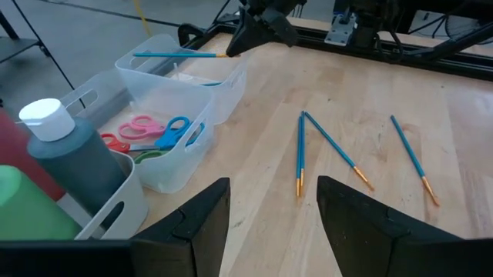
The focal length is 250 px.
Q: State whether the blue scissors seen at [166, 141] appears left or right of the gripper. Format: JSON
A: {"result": "left"}
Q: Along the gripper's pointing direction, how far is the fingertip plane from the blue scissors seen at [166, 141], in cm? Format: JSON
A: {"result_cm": 24.9}
